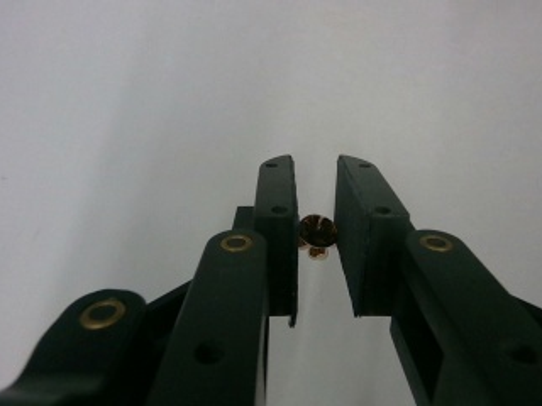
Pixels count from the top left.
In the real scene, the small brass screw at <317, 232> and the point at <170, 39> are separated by 11.9 cm, point to point.
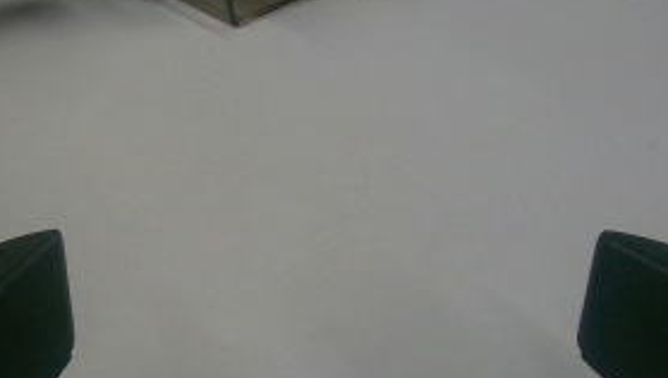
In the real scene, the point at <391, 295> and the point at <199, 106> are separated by 15.3 cm, point to point.
